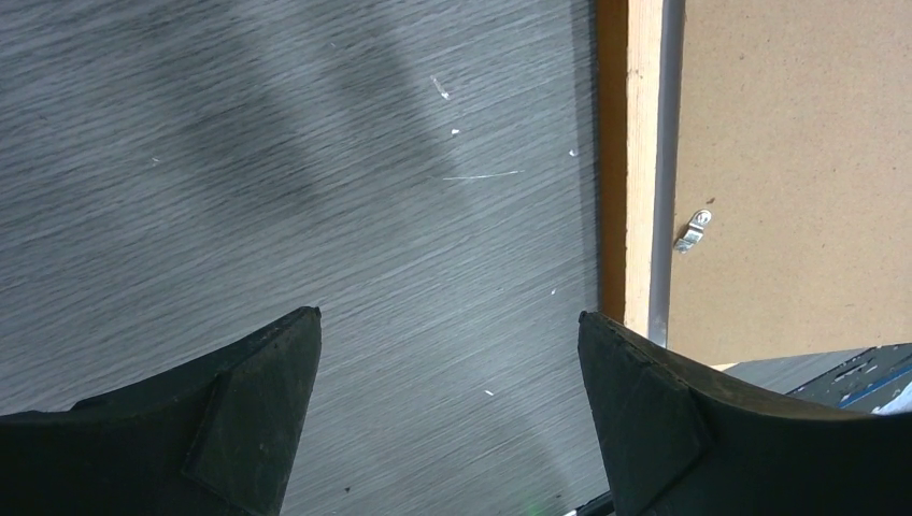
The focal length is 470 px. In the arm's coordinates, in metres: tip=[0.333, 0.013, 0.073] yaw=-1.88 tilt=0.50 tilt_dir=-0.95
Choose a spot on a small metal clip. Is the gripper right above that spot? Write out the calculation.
Small metal clip: pixel (701, 217)
Spot straight below the gripper: (407, 243)
Gap right in the picture: about 0.143 m
Gap up in the picture: about -0.001 m
Picture right, in the arm's axes = (cos(yaw), sin(yaw)) = (cos(-1.88), sin(-1.88)) = (-0.304, -0.953)
Picture up, in the arm's axes = (-sin(yaw), cos(yaw)) = (0.953, -0.304)
Move = gap right * picture right + gap up * picture up = 0.143 * (-0.304, -0.953) + (-0.001) * (0.953, -0.304) = (-0.044, -0.136) m
Goal = tip + move = (0.333, 0.013) + (-0.044, -0.136) = (0.289, -0.123) m
Length of the move = sqrt((-0.044)^2 + (-0.136)^2) = 0.143 m
Lined up (within 0.02 m)? 0.143 >= 0.02, so no
